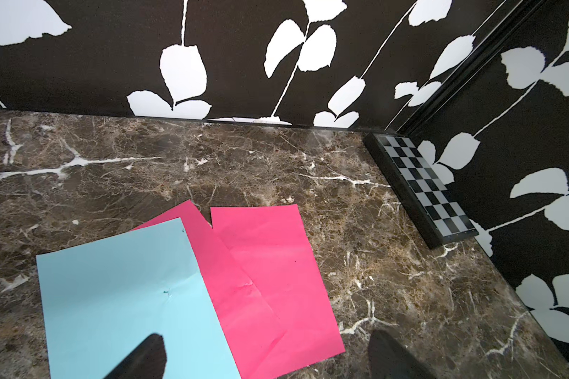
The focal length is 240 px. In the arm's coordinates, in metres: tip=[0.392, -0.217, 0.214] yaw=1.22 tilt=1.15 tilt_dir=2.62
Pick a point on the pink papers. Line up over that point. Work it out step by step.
Pink papers: pixel (261, 279)
Going straight down, the gripper lands at: (197, 377)
Gap right in the picture ~ 0.068 m
Gap up in the picture ~ 0.103 m
Picture right, in the arm's axes = (cos(yaw), sin(yaw)) = (cos(1.22), sin(1.22)) = (0.344, 0.939)
Picture up, in the arm's axes = (-sin(yaw), cos(yaw)) = (-0.939, 0.344)
Move = gap right * picture right + gap up * picture up = 0.068 * (0.344, 0.939) + 0.103 * (-0.939, 0.344) = (-0.073, 0.099) m
Target = tip + move = (0.392, -0.217) + (-0.073, 0.099) = (0.319, -0.118) m
Distance to move = sqrt((-0.073)**2 + 0.099**2) = 0.123 m
Lined up before moving (within 0.02 m)? 0.123 >= 0.02, so no
